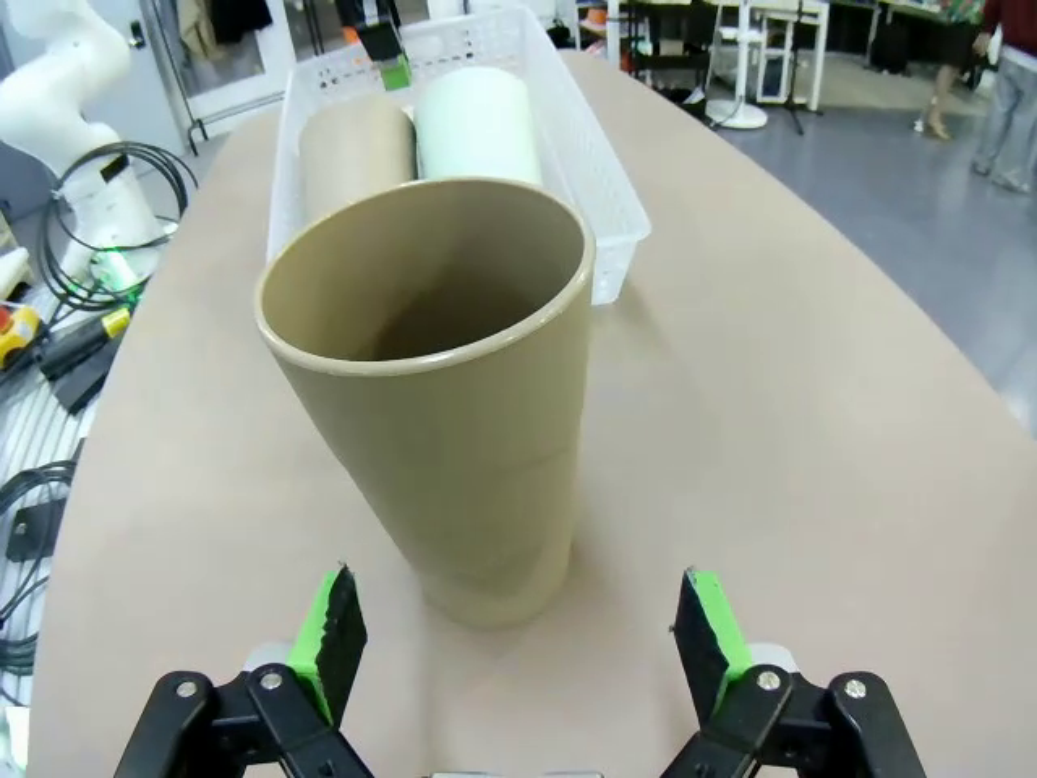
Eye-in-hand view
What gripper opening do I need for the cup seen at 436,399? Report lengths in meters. around 0.074 meters
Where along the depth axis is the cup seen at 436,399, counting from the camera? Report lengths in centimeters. around 12.3 centimeters
